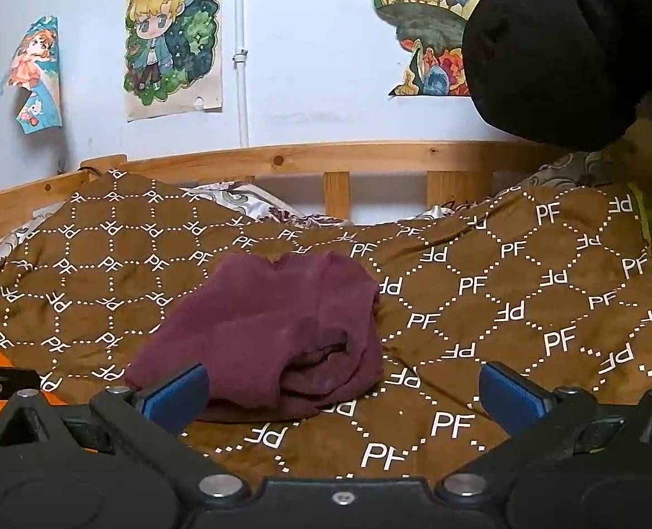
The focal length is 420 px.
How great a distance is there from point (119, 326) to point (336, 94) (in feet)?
1.899

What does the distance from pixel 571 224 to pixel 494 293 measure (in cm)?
14.6

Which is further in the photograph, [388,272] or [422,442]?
[388,272]

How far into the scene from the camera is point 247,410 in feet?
1.107

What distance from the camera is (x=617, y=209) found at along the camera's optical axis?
0.418m

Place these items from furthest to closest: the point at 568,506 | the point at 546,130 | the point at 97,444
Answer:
the point at 546,130
the point at 97,444
the point at 568,506

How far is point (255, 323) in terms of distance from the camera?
39.2 centimetres

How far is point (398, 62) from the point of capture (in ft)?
2.408

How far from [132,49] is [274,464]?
0.938 metres

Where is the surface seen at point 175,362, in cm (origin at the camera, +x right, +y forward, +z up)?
(-13.2, 34.4, -8.5)

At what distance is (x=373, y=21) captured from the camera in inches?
28.20

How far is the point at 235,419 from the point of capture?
0.339m

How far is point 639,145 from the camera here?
565 millimetres

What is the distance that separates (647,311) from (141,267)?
642 millimetres

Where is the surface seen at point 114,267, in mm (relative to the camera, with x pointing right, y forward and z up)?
(-311, 562, -4)

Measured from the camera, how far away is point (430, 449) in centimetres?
29.0

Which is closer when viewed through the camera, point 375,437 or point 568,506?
point 568,506

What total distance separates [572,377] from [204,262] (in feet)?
1.707

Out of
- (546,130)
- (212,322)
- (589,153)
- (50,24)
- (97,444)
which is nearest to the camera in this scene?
(97,444)

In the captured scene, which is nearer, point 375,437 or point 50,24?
point 375,437

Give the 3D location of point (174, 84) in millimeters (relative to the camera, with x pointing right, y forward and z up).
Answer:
(-340, 826, 399)

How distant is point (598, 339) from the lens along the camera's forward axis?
12.30 inches

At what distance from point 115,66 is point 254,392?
89.6 cm
